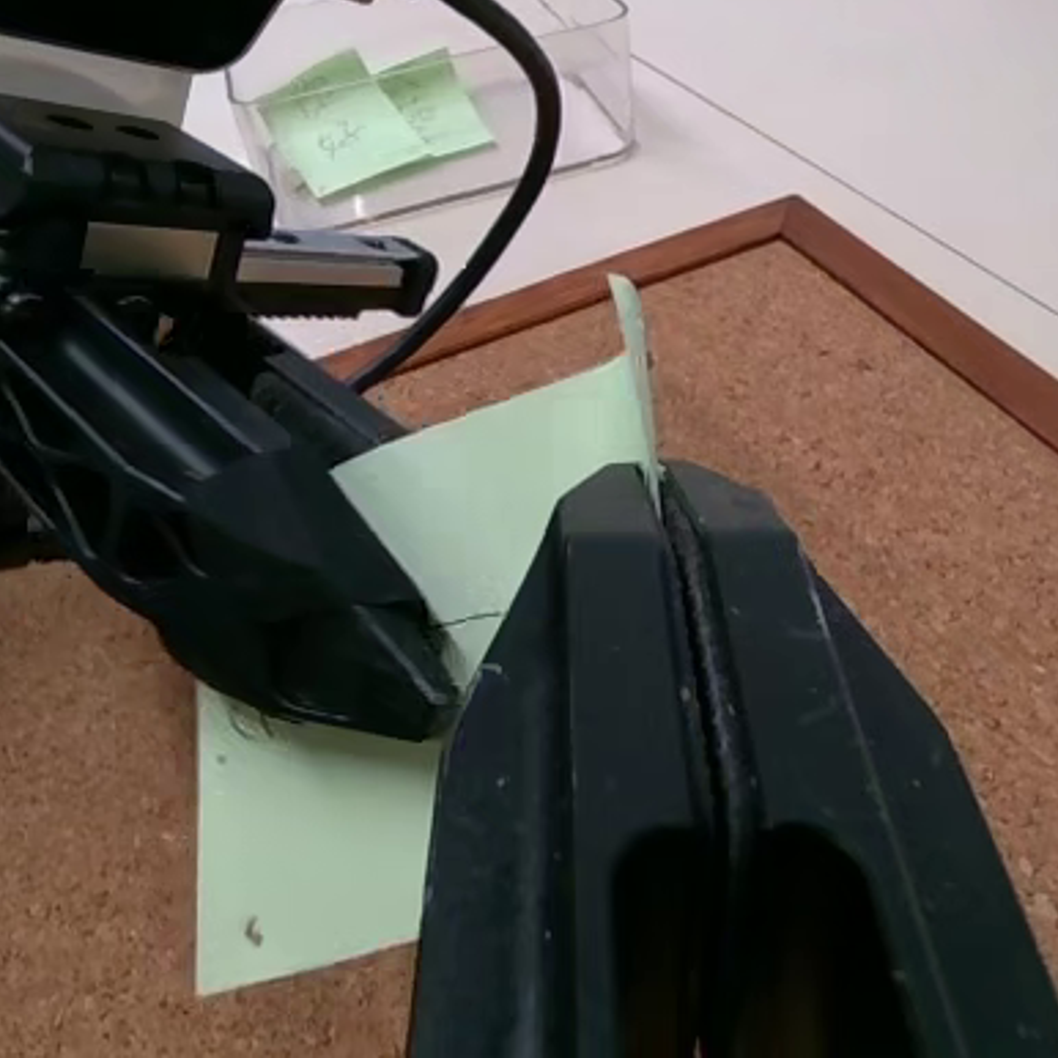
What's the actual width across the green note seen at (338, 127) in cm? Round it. 5
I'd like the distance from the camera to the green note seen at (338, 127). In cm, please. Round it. 42
